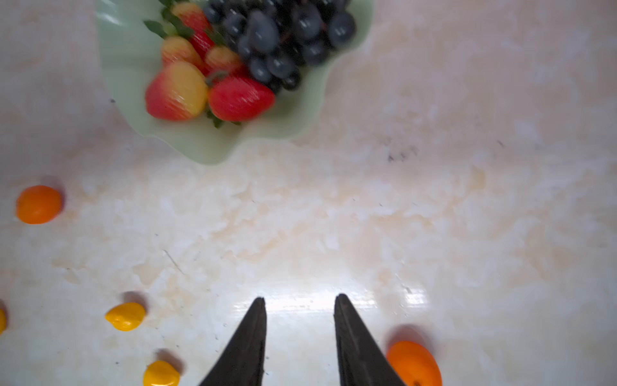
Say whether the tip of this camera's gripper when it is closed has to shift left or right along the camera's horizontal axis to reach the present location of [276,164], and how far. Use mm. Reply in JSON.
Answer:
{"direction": "left", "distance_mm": 23}

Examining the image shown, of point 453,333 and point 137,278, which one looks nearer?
point 453,333

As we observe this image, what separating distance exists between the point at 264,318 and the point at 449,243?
6.98 inches

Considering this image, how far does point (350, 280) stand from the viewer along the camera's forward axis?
0.21 meters

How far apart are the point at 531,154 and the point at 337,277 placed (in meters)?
0.19

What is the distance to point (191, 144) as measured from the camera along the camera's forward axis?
17.5 cm

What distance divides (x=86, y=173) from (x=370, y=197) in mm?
336

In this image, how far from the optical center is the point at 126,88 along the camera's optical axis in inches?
7.36

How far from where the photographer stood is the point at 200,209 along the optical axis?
0.24 meters

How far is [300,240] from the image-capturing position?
0.21 meters

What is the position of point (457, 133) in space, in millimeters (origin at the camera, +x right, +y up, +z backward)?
(136, 40, -188)

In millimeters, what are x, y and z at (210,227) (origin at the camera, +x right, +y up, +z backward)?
(-96, -45, -234)

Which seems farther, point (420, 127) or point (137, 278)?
point (137, 278)

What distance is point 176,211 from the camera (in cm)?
24.2

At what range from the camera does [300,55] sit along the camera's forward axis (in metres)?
0.15

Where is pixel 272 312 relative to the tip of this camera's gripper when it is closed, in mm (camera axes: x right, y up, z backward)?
(-27, -73, -128)

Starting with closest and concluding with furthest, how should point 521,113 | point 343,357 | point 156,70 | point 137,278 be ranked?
point 343,357
point 521,113
point 156,70
point 137,278

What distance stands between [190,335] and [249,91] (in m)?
0.25

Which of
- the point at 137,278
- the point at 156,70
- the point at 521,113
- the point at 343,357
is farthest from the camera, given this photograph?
the point at 137,278

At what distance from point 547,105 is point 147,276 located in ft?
1.37

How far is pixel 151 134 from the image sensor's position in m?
0.17

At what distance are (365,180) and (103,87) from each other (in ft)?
1.05

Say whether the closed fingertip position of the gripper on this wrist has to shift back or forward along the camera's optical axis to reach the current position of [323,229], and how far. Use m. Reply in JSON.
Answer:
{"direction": "forward", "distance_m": 0.116}

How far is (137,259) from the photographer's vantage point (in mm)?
253

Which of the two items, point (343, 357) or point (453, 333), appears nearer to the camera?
point (343, 357)

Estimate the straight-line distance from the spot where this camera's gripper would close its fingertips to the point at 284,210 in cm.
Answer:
12.7

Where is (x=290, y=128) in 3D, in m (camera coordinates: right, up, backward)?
(-0.007, 0.037, -0.156)
